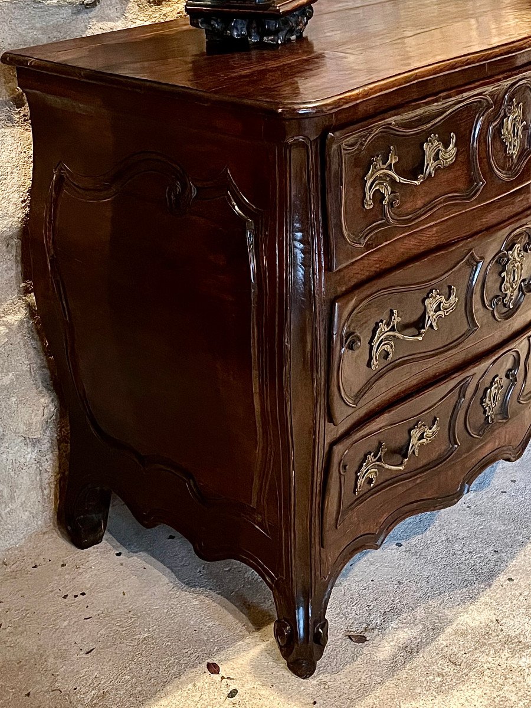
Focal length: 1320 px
Is the scrolled foot near x=87, y=517's width under 6.2 centimetres? Answer yes or no.
Answer: No
Figure out the length of the carved wooden base on top.
Answer: Looks like 18 centimetres.
From the camera's point of view, is the scrolled foot near x=87, y=517 or the carved side panel molding near x=174, y=206 farther away?
Answer: That would be the scrolled foot.
depth of the carved wooden base on top
Answer: Around 207 centimetres.
Sanity check: how long is the carved side panel molding near x=174, y=206 really?
Answer: 56 centimetres or so.
